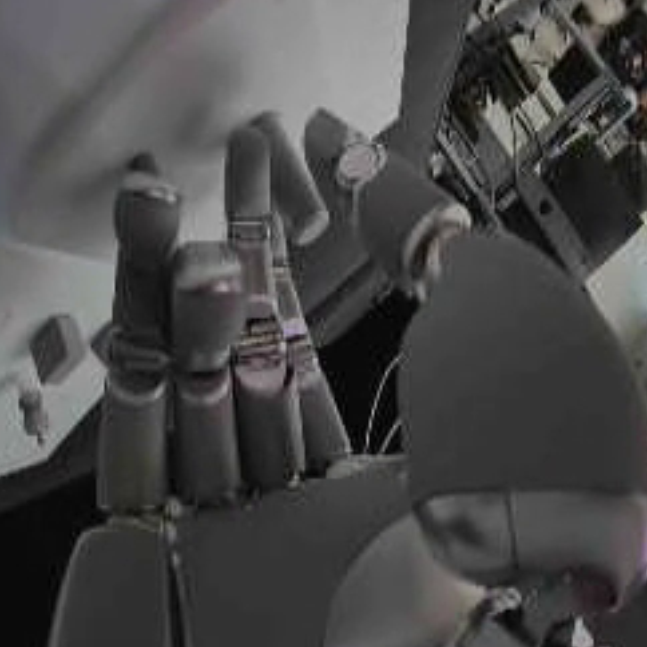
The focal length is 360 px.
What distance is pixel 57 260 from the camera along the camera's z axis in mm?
118

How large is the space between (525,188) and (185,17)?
1.143 meters

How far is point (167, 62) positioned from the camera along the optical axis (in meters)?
0.082

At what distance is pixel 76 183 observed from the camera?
9.5cm

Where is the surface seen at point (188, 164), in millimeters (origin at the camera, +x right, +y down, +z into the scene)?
(-51, -46, 124)

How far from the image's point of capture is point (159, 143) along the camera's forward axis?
0.105 meters

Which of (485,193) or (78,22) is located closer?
(78,22)

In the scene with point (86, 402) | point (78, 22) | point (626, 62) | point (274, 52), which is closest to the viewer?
point (78, 22)

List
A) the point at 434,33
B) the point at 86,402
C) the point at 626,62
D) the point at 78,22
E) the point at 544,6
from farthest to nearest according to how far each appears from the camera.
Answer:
1. the point at 626,62
2. the point at 544,6
3. the point at 86,402
4. the point at 434,33
5. the point at 78,22

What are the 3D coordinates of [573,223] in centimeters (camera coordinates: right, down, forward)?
(79.4, -23.8, 94.7)

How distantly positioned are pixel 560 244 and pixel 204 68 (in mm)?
1154

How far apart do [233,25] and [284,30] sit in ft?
0.072

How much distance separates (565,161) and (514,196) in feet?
0.672

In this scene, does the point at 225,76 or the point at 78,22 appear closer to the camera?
the point at 78,22

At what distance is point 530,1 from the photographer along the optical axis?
0.870 meters

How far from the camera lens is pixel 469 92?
100.0cm

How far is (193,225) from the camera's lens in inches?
6.40

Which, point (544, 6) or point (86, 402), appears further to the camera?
point (544, 6)

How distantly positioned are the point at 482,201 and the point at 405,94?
81.4cm

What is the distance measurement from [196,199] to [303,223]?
55mm

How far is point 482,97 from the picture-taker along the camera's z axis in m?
1.006

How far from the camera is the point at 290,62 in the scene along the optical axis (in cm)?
11.7

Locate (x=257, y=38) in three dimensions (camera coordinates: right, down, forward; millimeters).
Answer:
(-22, -70, 97)
